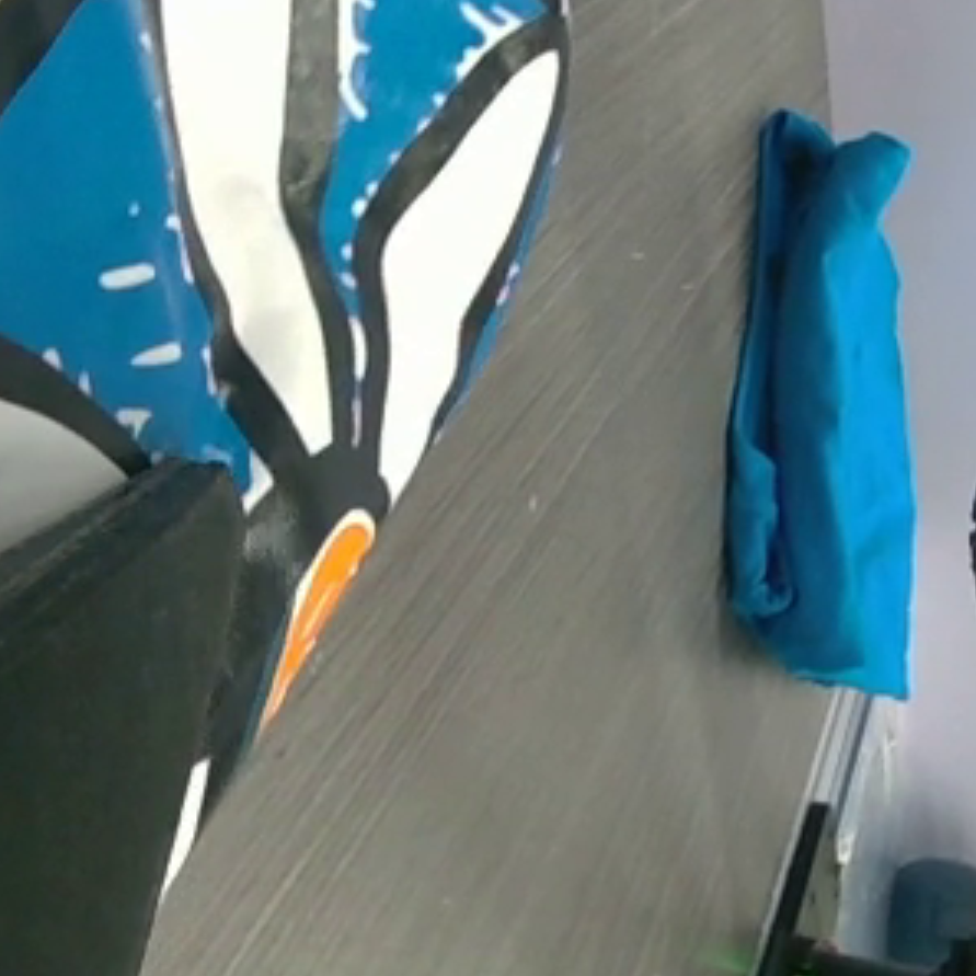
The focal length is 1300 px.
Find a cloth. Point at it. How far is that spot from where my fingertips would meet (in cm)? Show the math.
Where the fingertips would meet: at (601, 490), depth: about 14.9 cm
Cloth: at (819, 441), depth: about 47.7 cm
Forward = object depth - fingertip depth = 47.7 - 14.9 = 32.8 cm
Right of the fingertips: about 7.3 cm
Down from the fingertips: about 2.2 cm
Distance = sqrt(forward^2 + right^2 + down^2) = sqrt(32.8^2 + 7.3^2 + 2.2^2) = 33.7 cm
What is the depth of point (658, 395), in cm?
40.3
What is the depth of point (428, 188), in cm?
19.7
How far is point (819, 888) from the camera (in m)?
0.595
